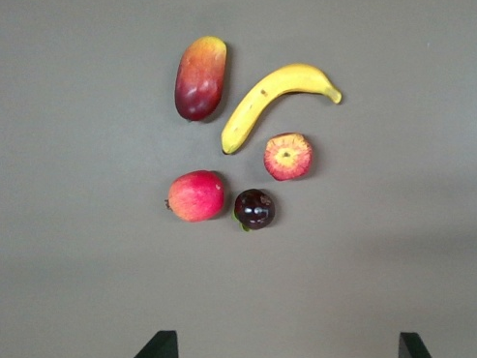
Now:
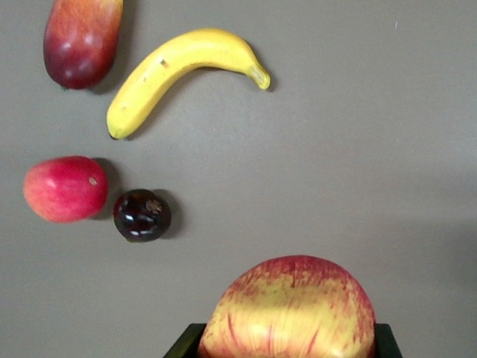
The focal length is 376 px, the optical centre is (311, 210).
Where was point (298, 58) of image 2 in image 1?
[358, 78]
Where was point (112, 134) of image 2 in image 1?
[226, 151]
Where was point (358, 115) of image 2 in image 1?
[408, 114]
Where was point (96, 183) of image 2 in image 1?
[219, 188]
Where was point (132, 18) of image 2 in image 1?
[230, 64]
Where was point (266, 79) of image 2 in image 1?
[339, 96]
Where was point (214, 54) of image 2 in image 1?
[299, 82]
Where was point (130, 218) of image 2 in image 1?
[249, 210]
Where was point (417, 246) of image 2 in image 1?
[464, 207]
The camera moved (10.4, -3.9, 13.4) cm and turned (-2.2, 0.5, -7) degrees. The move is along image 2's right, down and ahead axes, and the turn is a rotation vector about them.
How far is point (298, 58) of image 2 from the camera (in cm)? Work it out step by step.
In image 1: (358, 78)
Lens distortion: small
Without the rotation = (358, 78) rotated by (2.2, -0.5, 7) degrees = (372, 68)
Parallax in x = 372 − 298 = 74 px
Pixels from centre = 372 − 311 = 61 px
Depth = (focal length × move right − pixels from centre × move ahead) ÷ parallax = (376 × 10.4 − 61 × 13.4) ÷ 74 = (3910.4 − 817.4) ÷ 74 = 3093 ÷ 74 = 41.8 cm
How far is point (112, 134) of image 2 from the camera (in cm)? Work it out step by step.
In image 1: (226, 151)
Lens distortion: small
Without the rotation = (226, 151) rotated by (2.2, -0.5, 7) degrees = (231, 126)
Parallax in x = 231 − 112 = 119 px
Pixels from centre = 231 − 311 = -80 px
Depth = (focal length × move right − pixels from centre × move ahead) ÷ parallax = (376 × 10.4 − (-80) × 13.4) ÷ 119 = (3910.4 − (-1072)) ÷ 119 = 4982.4 ÷ 119 = 41.9 cm
